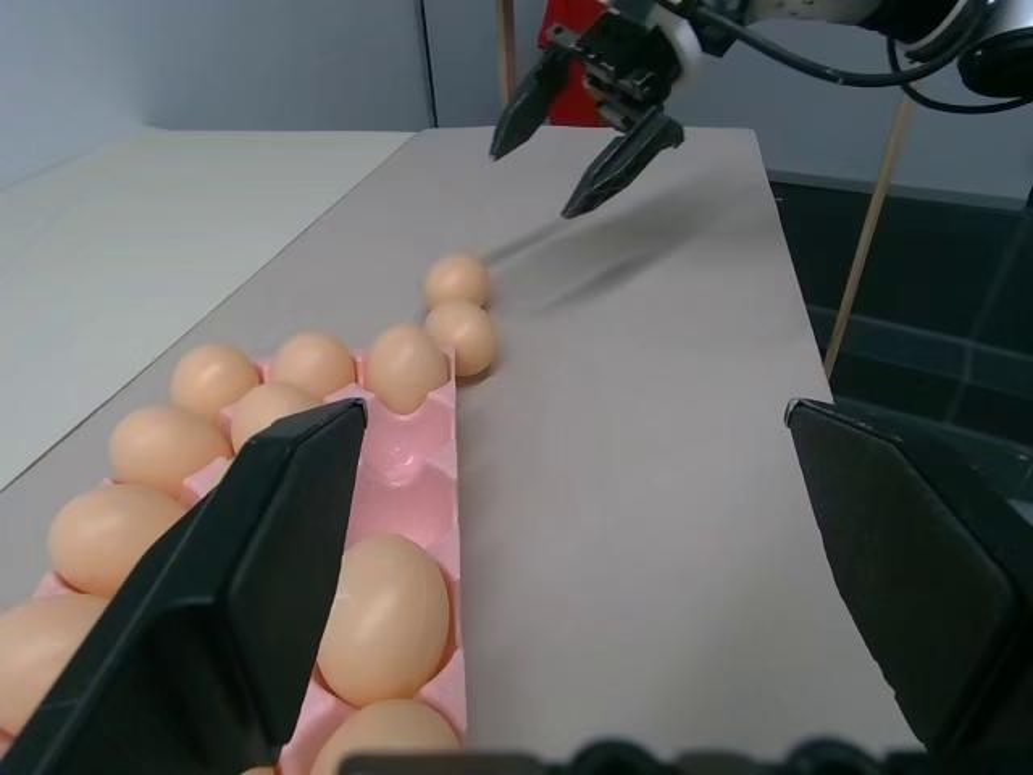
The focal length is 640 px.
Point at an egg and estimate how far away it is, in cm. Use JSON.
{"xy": [384, 633], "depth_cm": 17.0}
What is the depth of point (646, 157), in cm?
36.5
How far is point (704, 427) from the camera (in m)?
0.298
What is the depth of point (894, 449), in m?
0.076
